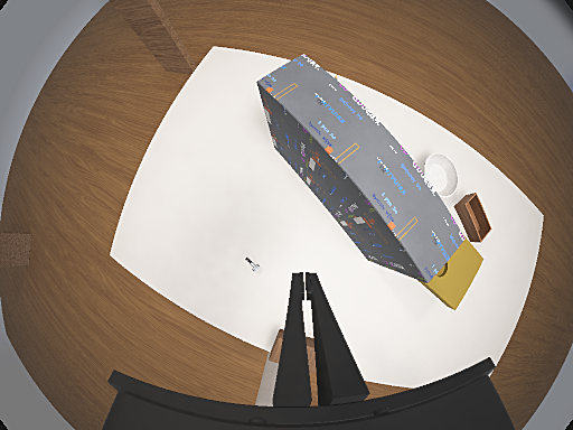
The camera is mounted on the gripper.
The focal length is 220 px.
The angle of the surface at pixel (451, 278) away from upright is 89°.
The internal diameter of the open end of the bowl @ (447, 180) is 0.082 m.
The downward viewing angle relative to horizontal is 85°.
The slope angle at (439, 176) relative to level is 1°.
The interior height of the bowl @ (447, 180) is 0.022 m.
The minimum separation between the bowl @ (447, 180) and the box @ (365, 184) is 0.108 m.
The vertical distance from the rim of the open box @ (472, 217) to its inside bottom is 0.033 m.
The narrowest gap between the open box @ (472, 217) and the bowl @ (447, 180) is 0.030 m.
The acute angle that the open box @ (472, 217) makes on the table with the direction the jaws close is 57°.
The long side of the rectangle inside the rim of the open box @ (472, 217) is 0.083 m.
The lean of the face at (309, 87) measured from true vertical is 90°.
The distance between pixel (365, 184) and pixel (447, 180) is 0.312 m.
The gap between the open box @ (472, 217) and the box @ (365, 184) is 0.161 m.
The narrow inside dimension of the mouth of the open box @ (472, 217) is 0.041 m.
